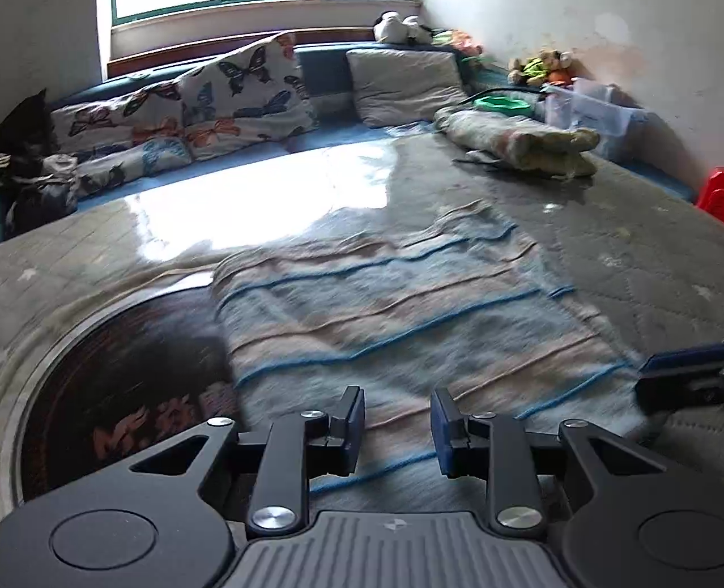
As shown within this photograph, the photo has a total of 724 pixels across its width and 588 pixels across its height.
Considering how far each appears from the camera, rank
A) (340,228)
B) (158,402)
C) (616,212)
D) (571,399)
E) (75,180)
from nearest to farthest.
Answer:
(571,399)
(158,402)
(340,228)
(616,212)
(75,180)

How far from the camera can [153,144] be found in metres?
1.449

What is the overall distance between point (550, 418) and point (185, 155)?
1.641 metres

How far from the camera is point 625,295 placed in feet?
0.898

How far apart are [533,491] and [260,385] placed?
13.8 centimetres

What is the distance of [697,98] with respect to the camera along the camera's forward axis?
1.121 m

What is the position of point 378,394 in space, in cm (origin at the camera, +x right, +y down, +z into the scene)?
(0.7, 4.4, 18.1)

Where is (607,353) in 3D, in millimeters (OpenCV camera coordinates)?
(124, 31, 186)

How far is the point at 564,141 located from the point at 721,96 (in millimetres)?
1380

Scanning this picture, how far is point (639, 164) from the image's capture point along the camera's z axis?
1.437 m

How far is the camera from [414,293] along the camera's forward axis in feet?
0.747

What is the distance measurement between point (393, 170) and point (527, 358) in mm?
324

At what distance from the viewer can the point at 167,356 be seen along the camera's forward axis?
23.5 cm

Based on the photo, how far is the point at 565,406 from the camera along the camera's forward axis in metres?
0.167

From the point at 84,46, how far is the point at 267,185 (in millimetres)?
1764

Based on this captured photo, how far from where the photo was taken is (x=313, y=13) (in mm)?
2220

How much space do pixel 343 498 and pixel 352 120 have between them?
1967 mm

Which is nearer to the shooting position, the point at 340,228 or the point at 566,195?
the point at 340,228

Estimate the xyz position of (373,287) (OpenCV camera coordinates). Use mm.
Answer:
(6, -4, 235)

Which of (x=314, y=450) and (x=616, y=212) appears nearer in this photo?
(x=314, y=450)

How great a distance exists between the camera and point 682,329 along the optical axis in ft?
0.788

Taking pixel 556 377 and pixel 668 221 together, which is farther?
pixel 668 221

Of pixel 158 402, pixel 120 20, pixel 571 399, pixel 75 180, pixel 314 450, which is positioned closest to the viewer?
pixel 314 450
